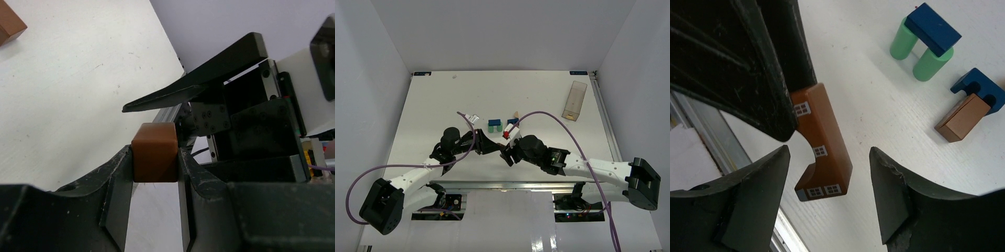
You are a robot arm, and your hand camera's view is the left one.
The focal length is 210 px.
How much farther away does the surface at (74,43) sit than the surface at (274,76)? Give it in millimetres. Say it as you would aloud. one hundred seventy-five millimetres
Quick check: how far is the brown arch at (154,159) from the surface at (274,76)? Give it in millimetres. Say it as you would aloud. one hundred six millimetres
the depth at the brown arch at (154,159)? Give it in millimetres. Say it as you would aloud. one hundred thirty-four millimetres
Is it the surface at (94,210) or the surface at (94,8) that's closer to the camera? the surface at (94,210)
